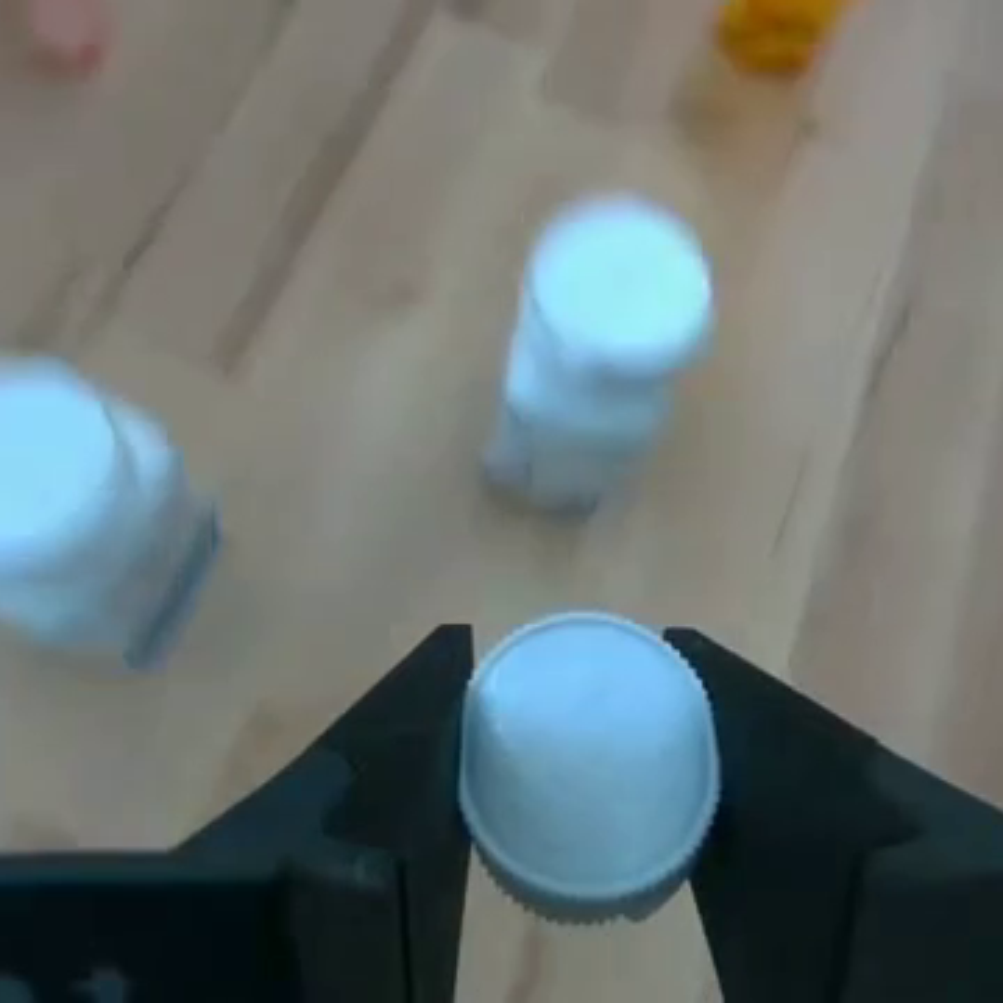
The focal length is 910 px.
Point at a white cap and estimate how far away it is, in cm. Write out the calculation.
Pixel: (508, 834)
Endpoints: (590, 614), (590, 920)
Span in the image = 920 - 614 = 306 px
True span: about 2.8 cm
Distance = focal length * true span / span in the image = 910 * 2.8 / 306 = 8.3 cm
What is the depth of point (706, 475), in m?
0.27
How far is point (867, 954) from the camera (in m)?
0.06
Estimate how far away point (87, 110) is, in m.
0.28
